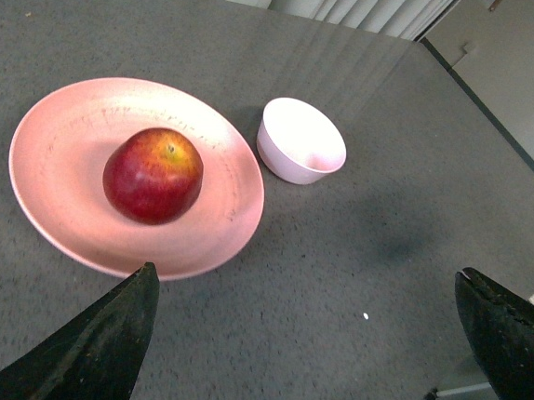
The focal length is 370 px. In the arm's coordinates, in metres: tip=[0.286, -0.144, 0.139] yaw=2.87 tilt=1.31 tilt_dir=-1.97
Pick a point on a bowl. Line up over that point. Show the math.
Bowl: at (301, 146)
Where the gripper would land: below the image
Gap right in the image: about 0.134 m
Gap up in the image: about 0.346 m
Image right, in the arm's axes = (cos(yaw), sin(yaw)) = (cos(2.87), sin(2.87)) = (-0.963, 0.268)
Image up, in the arm's axes = (-sin(yaw), cos(yaw)) = (-0.268, -0.963)
Move = gap right * image right + gap up * image up = 0.134 * (-0.963, 0.268) + 0.346 * (-0.268, -0.963) = (-0.222, -0.297) m
Goal = tip + move = (0.286, -0.144) + (-0.222, -0.297) = (0.064, -0.441) m
Length of the move = sqrt((-0.222)^2 + (-0.297)^2) = 0.371 m
Already lined up (within 0.02 m)? 0.371 >= 0.02, so no
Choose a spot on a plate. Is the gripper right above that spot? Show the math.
Plate: at (63, 141)
Where the gripper would land: below the image
Gap right in the image: about -0.120 m
Gap up in the image: about 0.212 m
Image right, in the arm's axes = (cos(yaw), sin(yaw)) = (cos(2.87), sin(2.87)) = (-0.963, 0.268)
Image up, in the arm's axes = (-sin(yaw), cos(yaw)) = (-0.268, -0.963)
Move = gap right * image right + gap up * image up = -0.120 * (-0.963, 0.268) + 0.212 * (-0.268, -0.963) = (0.059, -0.236) m
Goal = tip + move = (0.286, -0.144) + (0.059, -0.236) = (0.345, -0.380) m
Length of the move = sqrt(0.059^2 + (-0.236)^2) = 0.243 m
Lined up (within 0.02 m)? 0.243 >= 0.02, so no
